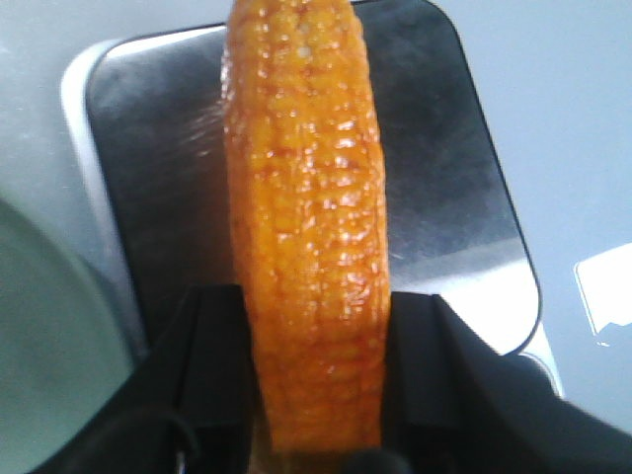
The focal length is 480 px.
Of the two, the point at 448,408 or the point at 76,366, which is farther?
the point at 76,366

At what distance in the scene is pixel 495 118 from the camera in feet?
0.777

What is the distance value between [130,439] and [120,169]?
93 millimetres

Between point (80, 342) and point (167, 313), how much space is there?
0.113 feet

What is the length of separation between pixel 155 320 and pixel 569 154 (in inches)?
8.43

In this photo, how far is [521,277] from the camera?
18.4 centimetres

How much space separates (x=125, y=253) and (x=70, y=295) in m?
0.026

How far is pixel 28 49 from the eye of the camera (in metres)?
0.175

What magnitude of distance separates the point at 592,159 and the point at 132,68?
0.738ft

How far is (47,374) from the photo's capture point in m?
0.156

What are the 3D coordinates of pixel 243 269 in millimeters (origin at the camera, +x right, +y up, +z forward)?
(-15, -11, 99)

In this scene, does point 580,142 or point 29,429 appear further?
point 580,142

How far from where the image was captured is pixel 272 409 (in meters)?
0.096

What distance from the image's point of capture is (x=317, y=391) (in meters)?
0.096

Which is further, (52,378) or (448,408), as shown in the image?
(52,378)

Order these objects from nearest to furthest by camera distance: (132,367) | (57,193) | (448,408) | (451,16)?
(448,408), (132,367), (57,193), (451,16)

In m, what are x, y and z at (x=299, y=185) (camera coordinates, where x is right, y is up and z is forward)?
(-0.003, 0.006, 0.095)

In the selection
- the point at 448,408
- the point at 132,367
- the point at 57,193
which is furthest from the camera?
the point at 57,193

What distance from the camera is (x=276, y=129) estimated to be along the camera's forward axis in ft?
0.316

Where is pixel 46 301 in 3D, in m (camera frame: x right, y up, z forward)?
(-0.086, -0.028, 0.155)

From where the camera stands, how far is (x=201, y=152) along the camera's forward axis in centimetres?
15.2

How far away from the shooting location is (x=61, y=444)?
0.510 ft

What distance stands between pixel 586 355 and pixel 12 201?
0.248 meters
